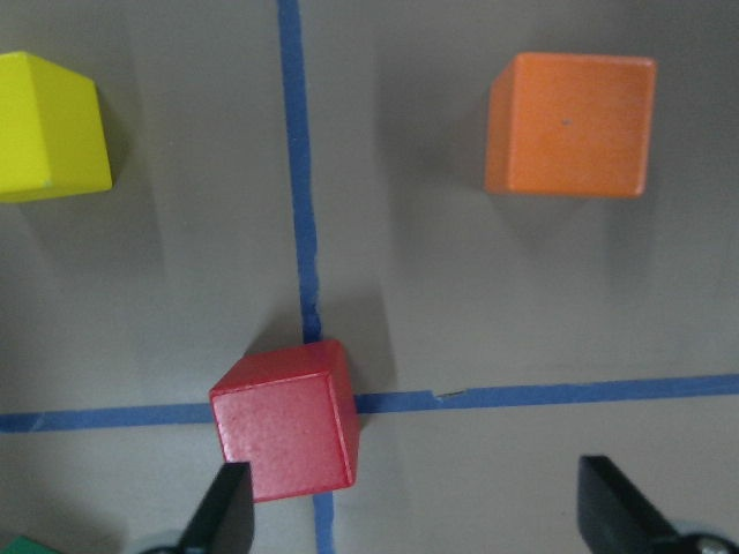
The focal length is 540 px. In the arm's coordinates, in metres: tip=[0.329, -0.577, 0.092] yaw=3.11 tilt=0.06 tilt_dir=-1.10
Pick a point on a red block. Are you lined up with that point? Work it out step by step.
Red block: at (283, 403)
Spot straight below the gripper: (403, 385)
Error right in the picture ≈ -0.047 m
Error up in the picture ≈ 0.008 m (measured in the arm's xy plane; from this camera angle, the point appears below the landing spot)
Picture right, in the arm's axes = (cos(yaw), sin(yaw)) = (cos(3.11), sin(3.11)) = (-1.000, 0.032)
Picture up, in the arm's axes = (-sin(yaw), cos(yaw)) = (-0.032, -1.000)
Move = error right × picture right + error up × picture up = -0.047 × (-1.000, 0.032) + 0.008 × (-0.032, -1.000) = (0.047, -0.010) m
Target = tip + move = (0.329, -0.577) + (0.047, -0.010) = (0.376, -0.587) m
Distance to move = √(0.047² + (-0.010)²) = 0.048 m
Lined up (within 0.02 m)? 0.048 ≥ 0.02, so no
